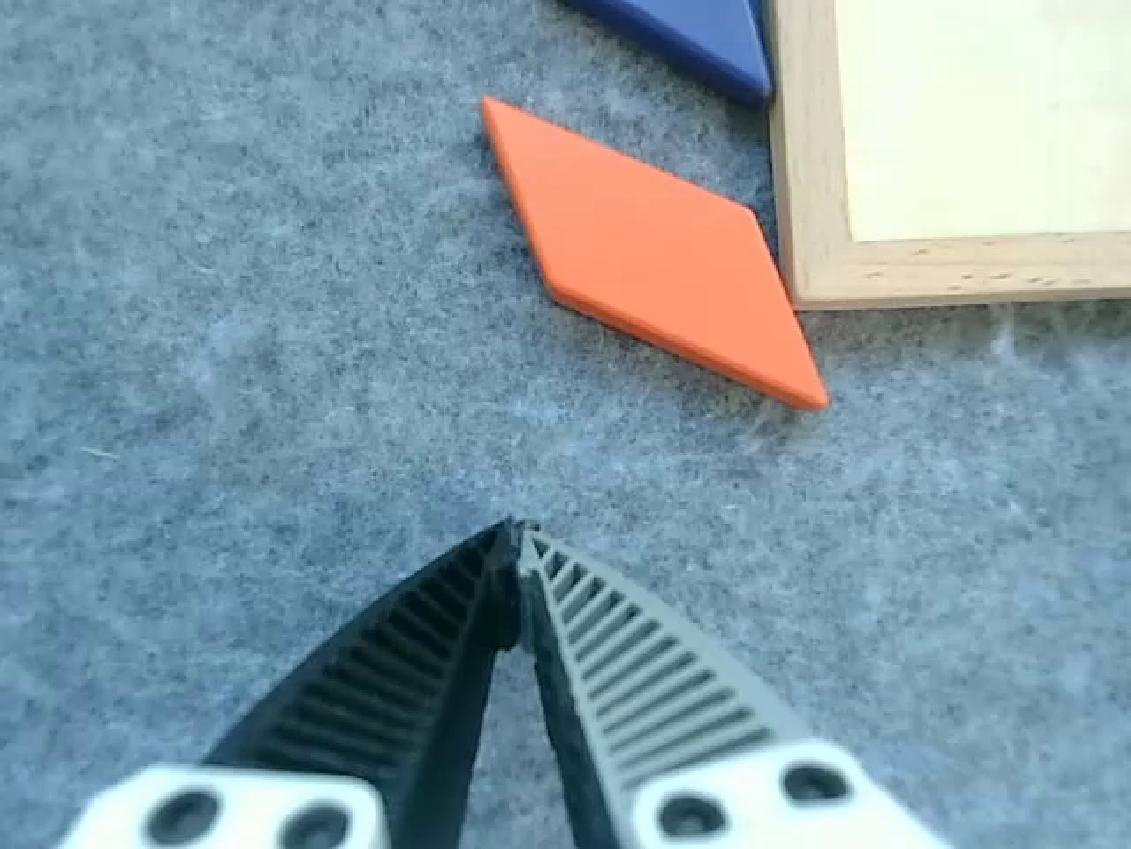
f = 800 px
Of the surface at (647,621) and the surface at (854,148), the surface at (647,621) is higher.
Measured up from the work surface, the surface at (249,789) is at sixty-one millimetres.
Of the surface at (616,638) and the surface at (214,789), the surface at (616,638) is lower.
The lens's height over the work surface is one hundred thirty-two millimetres.
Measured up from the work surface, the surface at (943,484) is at zero millimetres.
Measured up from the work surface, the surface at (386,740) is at forty-nine millimetres.
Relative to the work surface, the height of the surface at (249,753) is fifty-two millimetres.
